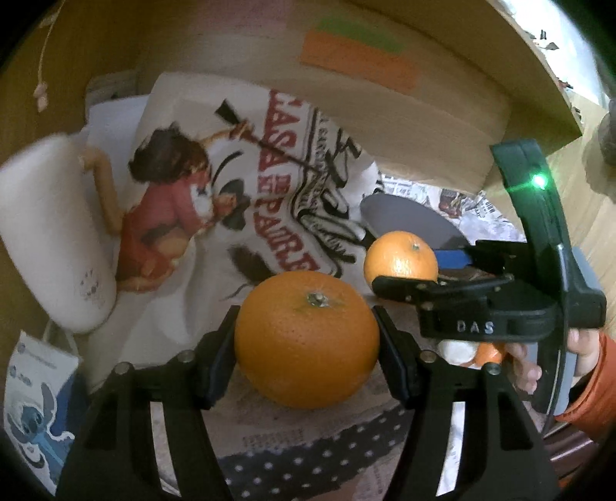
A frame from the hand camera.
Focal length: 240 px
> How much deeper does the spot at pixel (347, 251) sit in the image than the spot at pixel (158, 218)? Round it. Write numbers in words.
six centimetres
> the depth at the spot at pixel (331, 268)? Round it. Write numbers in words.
twenty-four centimetres
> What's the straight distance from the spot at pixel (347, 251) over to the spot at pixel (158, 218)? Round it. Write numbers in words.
twenty-one centimetres
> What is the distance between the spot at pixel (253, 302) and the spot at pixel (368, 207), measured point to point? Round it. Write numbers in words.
twenty-seven centimetres
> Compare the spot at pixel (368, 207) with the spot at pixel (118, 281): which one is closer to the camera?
the spot at pixel (118, 281)
